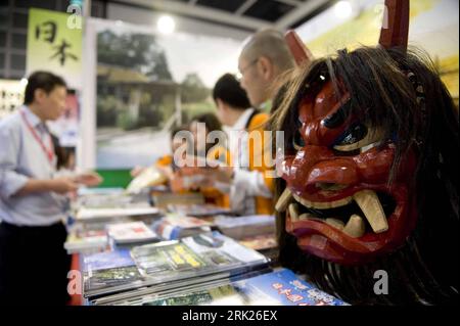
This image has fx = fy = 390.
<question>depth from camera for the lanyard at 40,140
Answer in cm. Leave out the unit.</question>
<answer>234.8</answer>
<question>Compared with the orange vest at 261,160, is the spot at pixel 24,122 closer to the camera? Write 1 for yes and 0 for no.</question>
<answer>0</answer>
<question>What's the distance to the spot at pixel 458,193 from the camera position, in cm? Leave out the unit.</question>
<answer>112.4</answer>
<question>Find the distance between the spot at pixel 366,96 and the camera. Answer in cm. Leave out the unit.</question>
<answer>99.3</answer>
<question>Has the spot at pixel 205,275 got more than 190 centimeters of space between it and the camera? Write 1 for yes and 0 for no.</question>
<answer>0</answer>
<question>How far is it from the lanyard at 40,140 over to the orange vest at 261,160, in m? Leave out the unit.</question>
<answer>1.453</answer>
